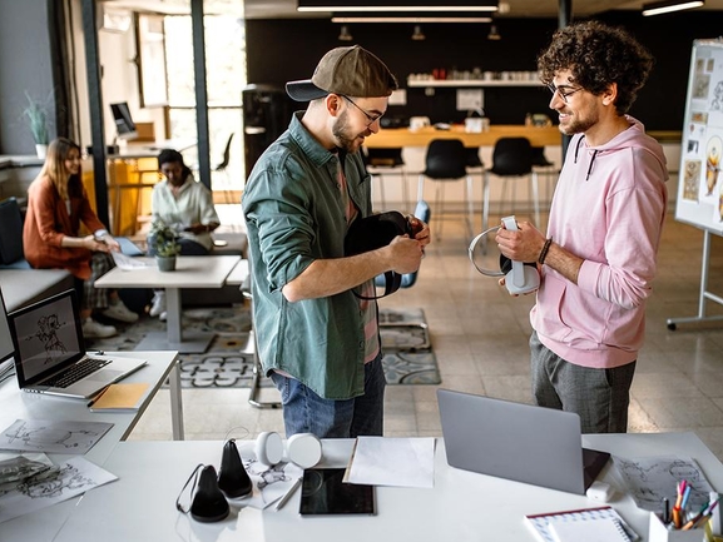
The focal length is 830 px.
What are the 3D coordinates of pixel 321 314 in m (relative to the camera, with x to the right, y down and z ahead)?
(-0.11, 0.12, 2.28)

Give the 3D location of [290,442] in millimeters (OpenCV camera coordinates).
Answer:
(-185, 443, 2153)

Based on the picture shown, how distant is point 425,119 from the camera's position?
10975 millimetres

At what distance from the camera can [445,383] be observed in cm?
496

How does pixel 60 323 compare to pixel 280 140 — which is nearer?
pixel 280 140

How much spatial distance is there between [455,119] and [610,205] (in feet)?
33.1

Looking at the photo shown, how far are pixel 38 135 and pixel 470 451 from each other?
622 centimetres

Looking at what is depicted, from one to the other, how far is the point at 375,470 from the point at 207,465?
1.43ft

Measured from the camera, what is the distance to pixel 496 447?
2.04m

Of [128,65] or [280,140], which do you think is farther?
[128,65]

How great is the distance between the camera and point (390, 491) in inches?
80.8

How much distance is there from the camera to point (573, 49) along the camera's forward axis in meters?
2.29

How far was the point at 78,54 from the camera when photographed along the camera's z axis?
335 inches

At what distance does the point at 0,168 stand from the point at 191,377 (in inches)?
127

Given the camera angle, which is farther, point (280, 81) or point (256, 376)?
point (280, 81)

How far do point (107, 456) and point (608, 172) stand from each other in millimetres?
1573

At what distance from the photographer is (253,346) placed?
5468 millimetres

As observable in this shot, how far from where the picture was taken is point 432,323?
20.2ft

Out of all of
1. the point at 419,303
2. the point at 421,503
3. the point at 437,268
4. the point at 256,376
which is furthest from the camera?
the point at 437,268

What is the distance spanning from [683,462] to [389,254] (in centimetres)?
94

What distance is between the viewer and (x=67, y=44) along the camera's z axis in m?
7.97

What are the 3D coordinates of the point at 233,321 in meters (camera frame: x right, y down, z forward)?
(-0.96, 0.38, 6.26)

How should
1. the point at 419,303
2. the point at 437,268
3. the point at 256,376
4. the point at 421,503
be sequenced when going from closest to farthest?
1. the point at 421,503
2. the point at 256,376
3. the point at 419,303
4. the point at 437,268
